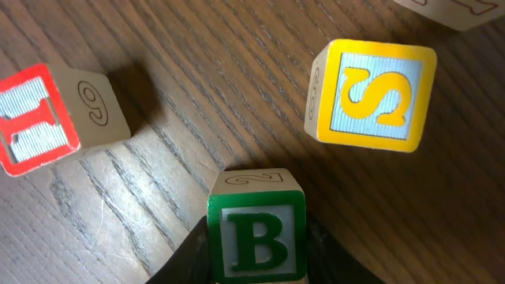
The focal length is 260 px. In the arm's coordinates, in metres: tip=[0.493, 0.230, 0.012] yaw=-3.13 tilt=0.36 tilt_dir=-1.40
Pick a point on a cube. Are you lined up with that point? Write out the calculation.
Cube: pixel (61, 118)
Where the gripper would land: (249, 234)
Gap right in the picture: about -0.059 m
Gap up in the picture: about 0.042 m
Picture right, in the arm's axes = (cos(yaw), sin(yaw)) = (cos(-3.13), sin(-3.13)) = (-1.000, -0.012)
Picture up, in the arm's axes = (-sin(yaw), cos(yaw)) = (0.012, -1.000)
Move = gap right * picture right + gap up * picture up = -0.059 * (-1.000, -0.012) + 0.042 * (0.012, -1.000) = (0.060, -0.041) m
Goal = tip + move = (0.493, 0.230) + (0.060, -0.041) = (0.553, 0.189) m
Distance to move = sqrt(0.060^2 + (-0.041)^2) = 0.073 m
Lined up (within 0.02 m)? 0.073 >= 0.02, so no
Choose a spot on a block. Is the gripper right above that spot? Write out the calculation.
Block: pixel (371, 83)
Where the gripper would land: (249, 234)
Gap right in the picture: about 0.036 m
Gap up in the picture: about 0.053 m
Picture right, in the arm's axes = (cos(yaw), sin(yaw)) = (cos(-3.13), sin(-3.13)) = (-1.000, -0.012)
Picture up, in the arm's axes = (-sin(yaw), cos(yaw)) = (0.012, -1.000)
Move = gap right * picture right + gap up * picture up = 0.036 * (-1.000, -0.012) + 0.053 * (0.012, -1.000) = (-0.035, -0.053) m
Goal = tip + move = (0.493, 0.230) + (-0.035, -0.053) = (0.458, 0.177) m
Distance to move = sqrt((-0.035)^2 + (-0.053)^2) = 0.064 m
Lined up (within 0.02 m)? 0.064 >= 0.02, so no
